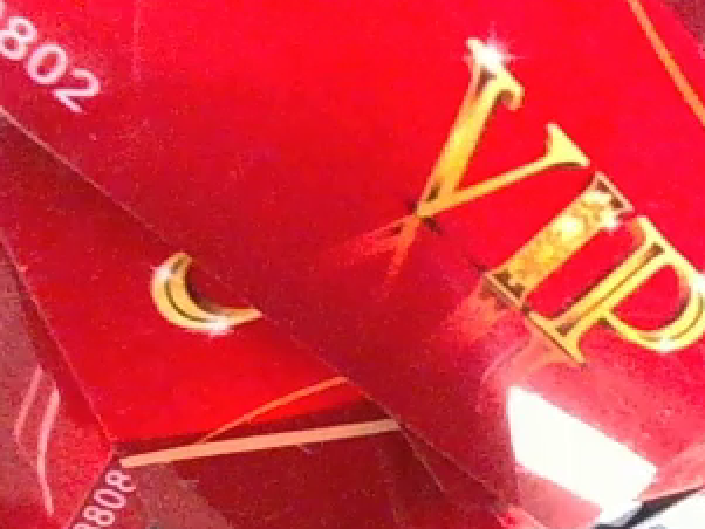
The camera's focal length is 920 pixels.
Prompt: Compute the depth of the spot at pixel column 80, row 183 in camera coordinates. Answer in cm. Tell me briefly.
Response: That's 7 cm.

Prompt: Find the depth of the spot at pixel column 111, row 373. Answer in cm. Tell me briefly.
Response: 7 cm from the camera.

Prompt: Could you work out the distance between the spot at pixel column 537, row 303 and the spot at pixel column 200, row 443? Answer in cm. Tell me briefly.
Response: Roughly 3 cm.

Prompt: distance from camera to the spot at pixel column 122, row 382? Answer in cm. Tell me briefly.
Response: Looks like 7 cm.

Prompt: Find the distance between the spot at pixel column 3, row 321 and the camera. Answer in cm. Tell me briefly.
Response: I'd estimate 7 cm.

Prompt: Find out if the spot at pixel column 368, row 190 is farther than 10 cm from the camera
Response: no

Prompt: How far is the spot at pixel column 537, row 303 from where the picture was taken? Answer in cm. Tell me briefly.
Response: The camera is 7 cm from the spot at pixel column 537, row 303.

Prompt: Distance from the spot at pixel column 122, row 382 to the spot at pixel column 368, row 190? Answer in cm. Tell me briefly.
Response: Roughly 3 cm in a straight line.

